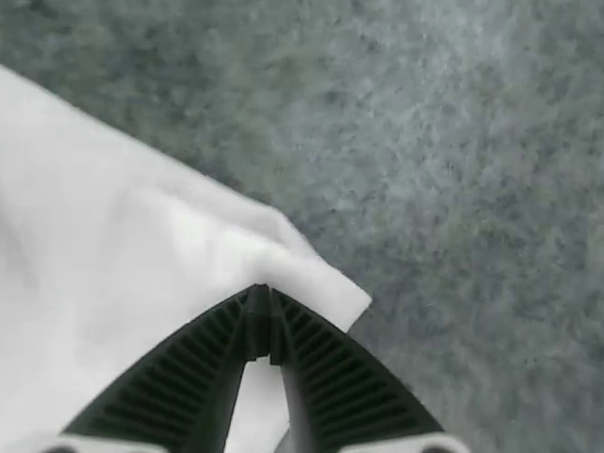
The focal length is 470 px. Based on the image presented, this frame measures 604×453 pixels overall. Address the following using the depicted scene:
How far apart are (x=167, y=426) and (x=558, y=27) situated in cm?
13.3

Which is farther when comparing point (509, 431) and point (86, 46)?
point (509, 431)

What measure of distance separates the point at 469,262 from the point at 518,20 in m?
0.066

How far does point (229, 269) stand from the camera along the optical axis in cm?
13.2

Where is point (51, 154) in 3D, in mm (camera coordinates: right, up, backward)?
(-67, 19, -126)

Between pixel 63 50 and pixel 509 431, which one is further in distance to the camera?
pixel 509 431

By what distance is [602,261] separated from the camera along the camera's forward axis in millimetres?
137

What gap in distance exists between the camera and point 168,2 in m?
0.120

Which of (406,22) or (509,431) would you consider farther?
(509,431)

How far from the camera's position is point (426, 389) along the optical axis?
0.142 metres

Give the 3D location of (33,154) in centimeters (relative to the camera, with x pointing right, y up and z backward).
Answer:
(-7.2, 1.9, -12.6)

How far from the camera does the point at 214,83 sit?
0.124 meters

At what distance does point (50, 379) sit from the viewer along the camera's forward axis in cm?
13.7

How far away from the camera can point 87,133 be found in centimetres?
12.5

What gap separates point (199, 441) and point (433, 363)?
0.084 m

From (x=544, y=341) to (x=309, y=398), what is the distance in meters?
0.088

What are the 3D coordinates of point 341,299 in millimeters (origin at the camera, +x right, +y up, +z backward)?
(11, -21, -134)

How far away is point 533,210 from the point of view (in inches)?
5.24

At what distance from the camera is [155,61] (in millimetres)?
123

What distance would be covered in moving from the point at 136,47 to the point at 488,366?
134 millimetres
